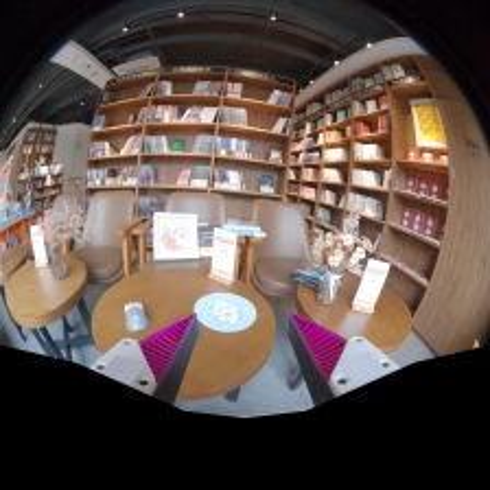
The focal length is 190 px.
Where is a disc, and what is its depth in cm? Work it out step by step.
Location: (226, 311)
Endpoints: (195, 312), (257, 312)
Size in the image = 257 − 195 = 62 px
Actual size ≈ 19.9 cm
Depth = focal length × actual size ÷ size in the image = 190 × 19.9 ÷ 62 = 61.0 cm
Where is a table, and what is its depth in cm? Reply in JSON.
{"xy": [222, 357], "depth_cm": 41.1}
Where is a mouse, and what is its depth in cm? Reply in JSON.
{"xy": [136, 318], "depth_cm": 43.5}
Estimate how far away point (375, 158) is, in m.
1.757
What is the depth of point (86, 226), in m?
1.097
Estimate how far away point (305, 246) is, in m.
1.472
